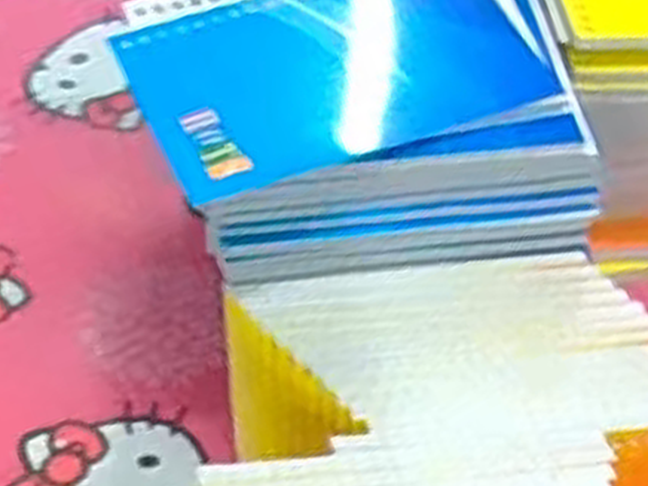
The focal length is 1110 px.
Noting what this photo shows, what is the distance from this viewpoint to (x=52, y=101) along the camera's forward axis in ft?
1.839

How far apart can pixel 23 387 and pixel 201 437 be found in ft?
0.249

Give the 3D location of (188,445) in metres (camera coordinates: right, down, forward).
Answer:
(-0.053, 0.079, 0.433)

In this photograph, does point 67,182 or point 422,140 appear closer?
point 422,140

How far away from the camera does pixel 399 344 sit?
374mm

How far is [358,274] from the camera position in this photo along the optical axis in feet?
1.289

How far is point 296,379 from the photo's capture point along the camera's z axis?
372 mm

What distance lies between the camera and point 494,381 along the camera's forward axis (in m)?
0.367

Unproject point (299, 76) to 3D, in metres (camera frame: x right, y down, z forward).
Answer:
(-0.008, -0.054, 0.369)

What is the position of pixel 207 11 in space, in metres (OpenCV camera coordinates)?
(-0.039, -0.078, 0.386)

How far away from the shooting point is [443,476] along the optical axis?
1.123ft

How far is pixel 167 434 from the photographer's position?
1.431 feet

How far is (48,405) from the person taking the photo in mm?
444

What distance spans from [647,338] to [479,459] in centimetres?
8.2

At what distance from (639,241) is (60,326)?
9.87 inches

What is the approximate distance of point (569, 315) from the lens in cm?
38.7

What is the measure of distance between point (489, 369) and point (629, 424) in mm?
49

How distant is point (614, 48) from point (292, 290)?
0.477ft

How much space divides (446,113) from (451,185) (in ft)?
0.077

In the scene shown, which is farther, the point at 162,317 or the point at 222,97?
the point at 162,317
